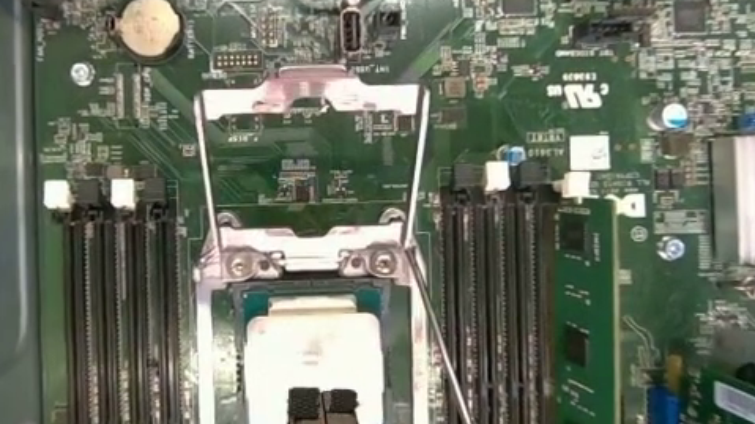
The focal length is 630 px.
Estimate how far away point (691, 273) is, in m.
0.21
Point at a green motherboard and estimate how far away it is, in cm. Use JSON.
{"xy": [298, 133], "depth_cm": 20.8}
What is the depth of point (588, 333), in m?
0.18
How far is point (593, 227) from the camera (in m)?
0.18
